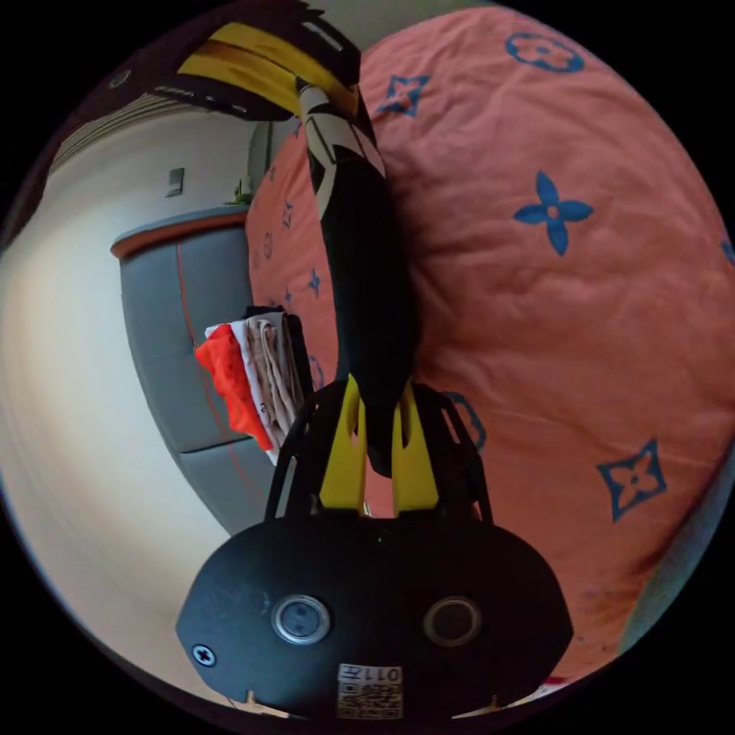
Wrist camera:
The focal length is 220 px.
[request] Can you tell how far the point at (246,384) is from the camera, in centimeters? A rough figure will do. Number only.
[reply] 50
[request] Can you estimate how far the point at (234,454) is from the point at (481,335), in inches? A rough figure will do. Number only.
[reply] 50
